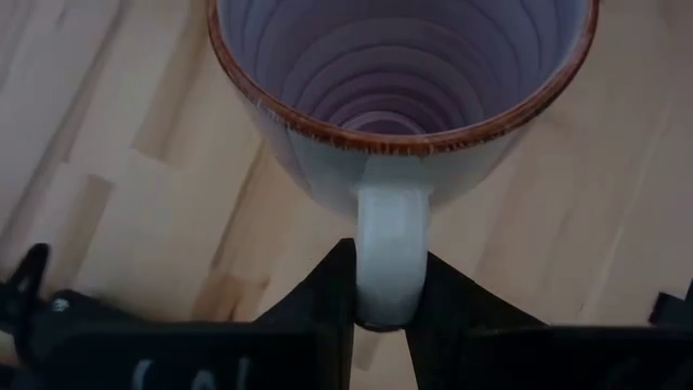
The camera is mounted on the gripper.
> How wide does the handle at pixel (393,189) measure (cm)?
That'd be about 1.6 cm.
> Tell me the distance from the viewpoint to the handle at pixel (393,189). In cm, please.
The depth is 7.8 cm.
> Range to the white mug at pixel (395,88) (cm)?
I'd say 13.9 cm.
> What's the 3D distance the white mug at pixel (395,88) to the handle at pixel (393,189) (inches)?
Best guess: 2.9 in.
